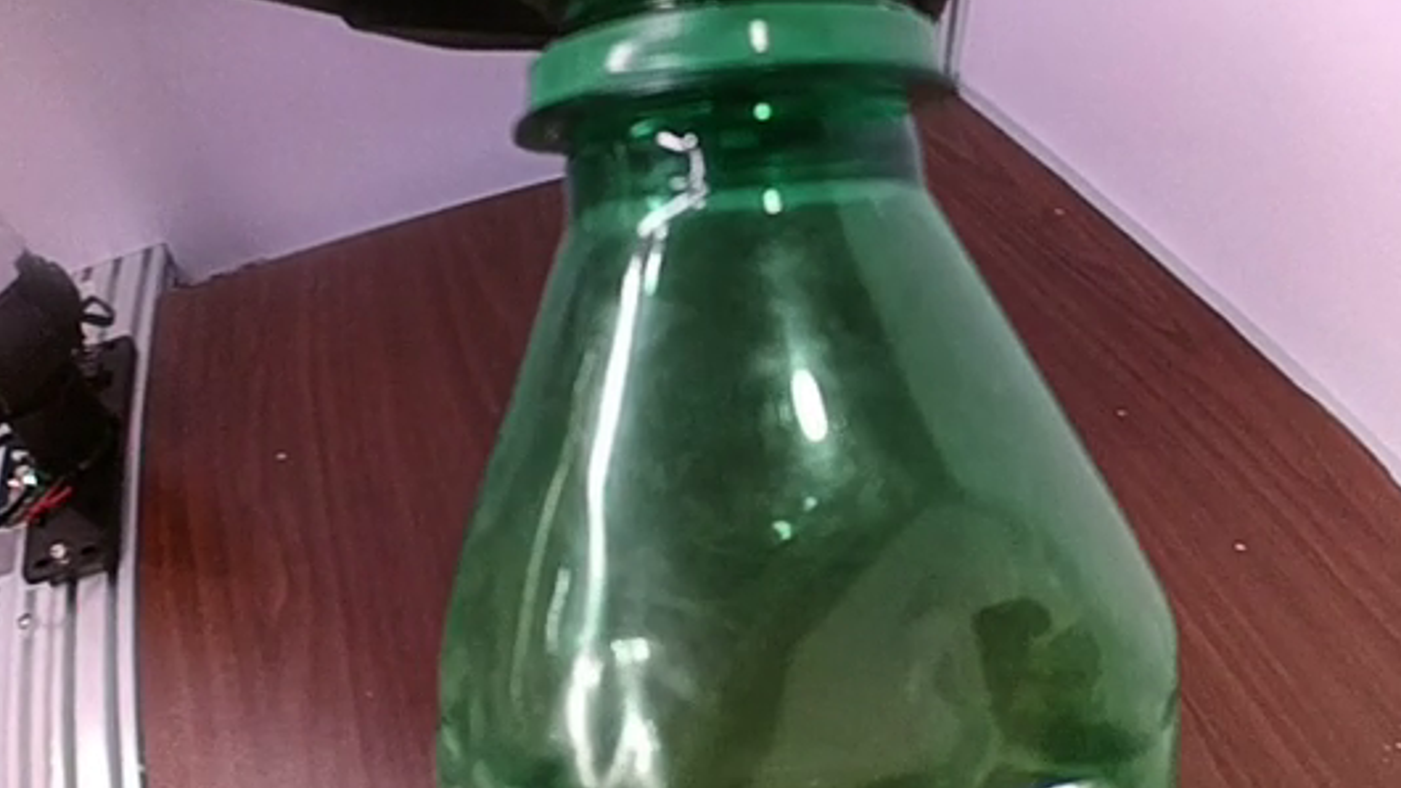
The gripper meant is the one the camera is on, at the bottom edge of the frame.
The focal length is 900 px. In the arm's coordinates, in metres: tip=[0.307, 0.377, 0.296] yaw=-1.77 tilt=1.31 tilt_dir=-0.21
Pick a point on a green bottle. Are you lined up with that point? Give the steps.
Green bottle: at (810, 654)
Going straight down, the gripper lands at: (828, 771)
Error right in the picture ~ -0.004 m
Error up in the picture ~ -0.014 m (measured parallel to the ground, though from here the point appears above the landing spot)
Picture right, in the arm's axes = (cos(yaw), sin(yaw)) = (cos(-1.77), sin(-1.77)) = (-0.198, -0.980)
Picture up, in the arm's axes = (-sin(yaw), cos(yaw)) = (0.980, -0.198)
Move = error right * picture right + error up * picture up = -0.004 * (-0.198, -0.980) + (-0.014) * (0.980, -0.198) = (-0.013, 0.007) m
Target = tip + move = (0.307, 0.377) + (-0.013, 0.007) = (0.294, 0.384) m
Distance to move = sqrt((-0.013)**2 + 0.007**2) = 0.015 m
Lined up (within 0.02 m)? 0.015 < 0.02, so yes
